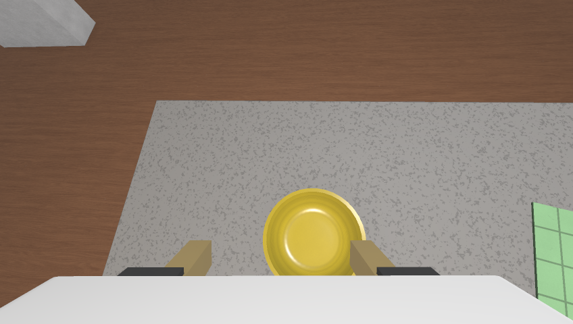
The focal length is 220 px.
Which horizontal and vertical shift centers the end effector on the spot at (x=551, y=202)? Give it in centimetres. Roughly is fine. Answer: Move 23 centimetres right and 1 centimetre up.
Is the spot at (x=540, y=106) higher or lower than the gripper's aim point in the wrist camera, and by what distance? Give it in centimetres. Roughly is fine. Answer: Just 9 centimetres up.
How far to the left or right of where the gripper is pointing is the spot at (x=154, y=229)? Give it in centimetres. Roughly is fine. Answer: Around 12 centimetres left.
Gripper needs to go left or right to reach the bowl near (x=311, y=234)? Answer: The bowl near (x=311, y=234)? right.
Tell me how much farther the gripper must advance to line up with the bowl near (x=311, y=234). Give it in centimetres. Roughly is fine. Answer: About 7 centimetres, forward only.
